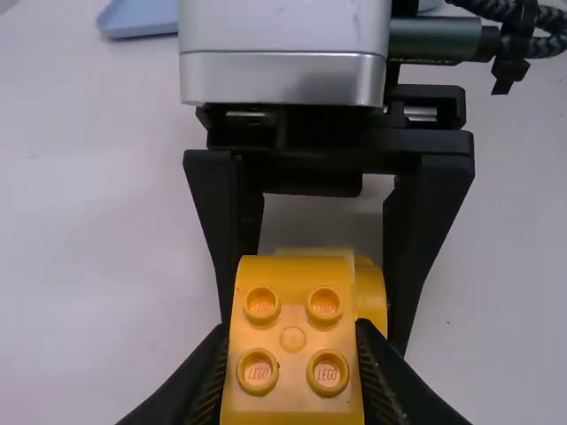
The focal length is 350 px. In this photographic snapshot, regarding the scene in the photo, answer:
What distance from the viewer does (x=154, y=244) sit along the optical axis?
0.639ft

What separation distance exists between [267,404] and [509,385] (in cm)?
11.1

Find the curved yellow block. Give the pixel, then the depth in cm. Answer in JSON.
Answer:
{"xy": [292, 301], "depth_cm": 9.0}

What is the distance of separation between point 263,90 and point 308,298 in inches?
2.00

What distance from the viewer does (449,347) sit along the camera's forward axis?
146mm

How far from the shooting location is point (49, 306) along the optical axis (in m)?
0.175

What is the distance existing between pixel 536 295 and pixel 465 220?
4.9 centimetres

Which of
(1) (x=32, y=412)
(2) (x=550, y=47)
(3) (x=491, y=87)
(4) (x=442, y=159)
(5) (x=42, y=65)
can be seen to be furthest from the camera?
(5) (x=42, y=65)

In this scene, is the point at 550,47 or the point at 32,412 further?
the point at 32,412

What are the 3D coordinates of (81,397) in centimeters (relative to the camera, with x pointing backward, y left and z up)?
(-14.6, 8.9, -7.8)

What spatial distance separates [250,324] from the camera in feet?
0.283

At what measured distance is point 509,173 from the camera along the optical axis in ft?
0.674

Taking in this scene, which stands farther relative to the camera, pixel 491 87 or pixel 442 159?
pixel 491 87

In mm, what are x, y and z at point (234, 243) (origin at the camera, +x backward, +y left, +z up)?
(-129, 21, -10)

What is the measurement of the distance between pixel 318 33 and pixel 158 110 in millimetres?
247

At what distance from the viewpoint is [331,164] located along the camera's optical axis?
0.126m

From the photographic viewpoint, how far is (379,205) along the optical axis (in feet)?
0.651

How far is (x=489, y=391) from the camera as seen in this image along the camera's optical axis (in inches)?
5.30
